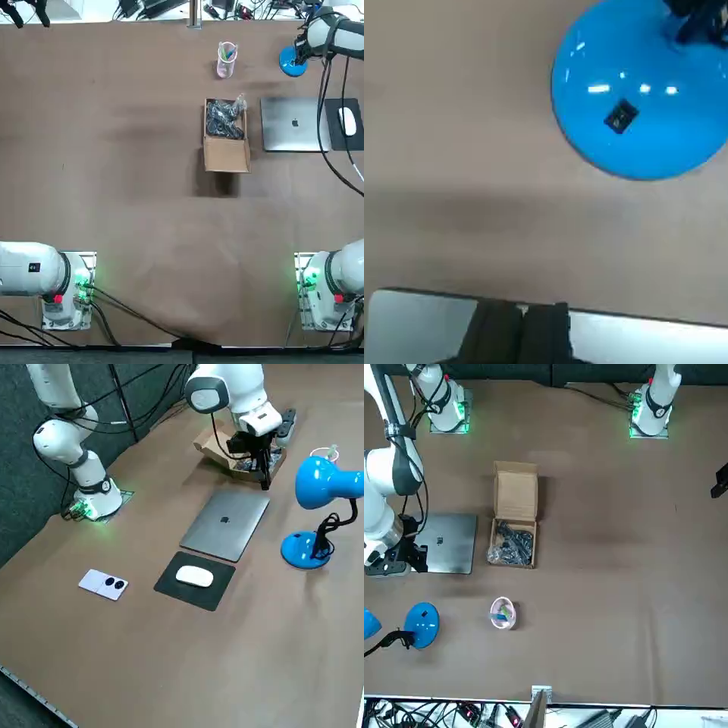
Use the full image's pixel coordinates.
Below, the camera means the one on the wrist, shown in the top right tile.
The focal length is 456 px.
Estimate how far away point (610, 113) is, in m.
0.305
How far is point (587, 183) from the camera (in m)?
0.337
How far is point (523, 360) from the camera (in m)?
0.112
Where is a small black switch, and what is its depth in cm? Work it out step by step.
Location: (618, 117)
Endpoints: (610, 129), (631, 105)
Apparent size = √((631 - 610)² + (129 - 105)²) = 32 px
True size ≈ 2.1 cm
Depth = focal length × true size / apparent size = 456 × 2.1 / 32 = 29.9 cm
